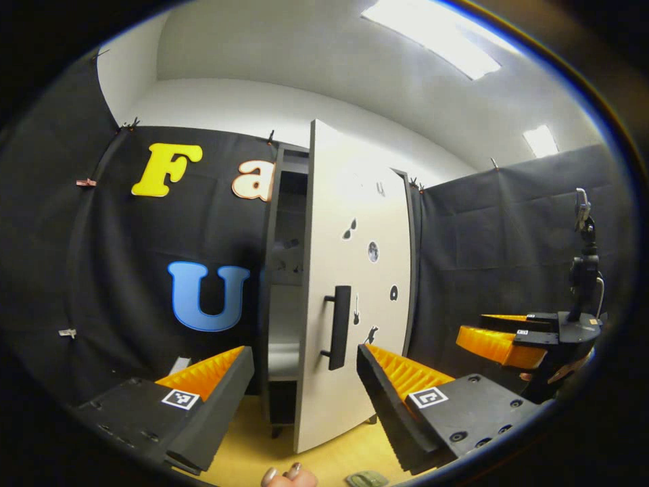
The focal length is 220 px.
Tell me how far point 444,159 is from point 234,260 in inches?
48.74

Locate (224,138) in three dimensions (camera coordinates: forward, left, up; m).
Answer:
(0.416, 0.230, 0.283)

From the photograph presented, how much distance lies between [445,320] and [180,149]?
86.2cm

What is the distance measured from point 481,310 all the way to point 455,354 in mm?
154

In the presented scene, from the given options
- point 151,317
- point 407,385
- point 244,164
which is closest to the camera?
point 407,385

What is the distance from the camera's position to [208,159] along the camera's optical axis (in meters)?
0.402

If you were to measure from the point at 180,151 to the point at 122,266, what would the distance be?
0.321 meters

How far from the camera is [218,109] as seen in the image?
22.16 inches

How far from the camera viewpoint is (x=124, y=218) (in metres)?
0.306

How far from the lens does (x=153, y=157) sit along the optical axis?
349mm

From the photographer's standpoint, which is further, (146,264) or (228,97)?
(228,97)

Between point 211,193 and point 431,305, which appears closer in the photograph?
point 211,193

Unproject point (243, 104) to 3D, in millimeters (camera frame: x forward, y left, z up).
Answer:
(604, 284, 588)

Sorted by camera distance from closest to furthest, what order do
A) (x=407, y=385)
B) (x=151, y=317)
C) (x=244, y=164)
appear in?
(x=407, y=385)
(x=151, y=317)
(x=244, y=164)

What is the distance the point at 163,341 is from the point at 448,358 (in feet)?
2.330

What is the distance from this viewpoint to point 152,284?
0.312 metres

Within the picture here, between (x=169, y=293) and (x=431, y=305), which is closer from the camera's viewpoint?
(x=169, y=293)

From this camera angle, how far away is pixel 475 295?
0.473 metres

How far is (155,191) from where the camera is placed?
343mm

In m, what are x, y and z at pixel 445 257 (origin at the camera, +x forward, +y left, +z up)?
(0.578, -0.363, -0.046)

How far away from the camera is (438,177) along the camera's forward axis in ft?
3.201

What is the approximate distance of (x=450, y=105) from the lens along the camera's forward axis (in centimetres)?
78.5

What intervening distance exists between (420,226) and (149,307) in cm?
76.9
